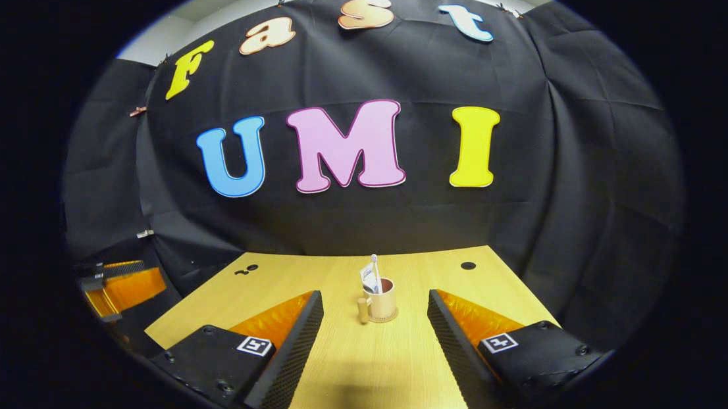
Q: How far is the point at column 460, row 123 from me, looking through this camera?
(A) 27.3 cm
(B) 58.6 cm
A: B
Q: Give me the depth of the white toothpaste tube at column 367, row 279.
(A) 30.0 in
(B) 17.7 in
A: B
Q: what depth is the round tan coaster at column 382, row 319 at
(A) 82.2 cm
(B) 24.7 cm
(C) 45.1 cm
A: C
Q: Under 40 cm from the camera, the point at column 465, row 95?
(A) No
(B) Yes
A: A
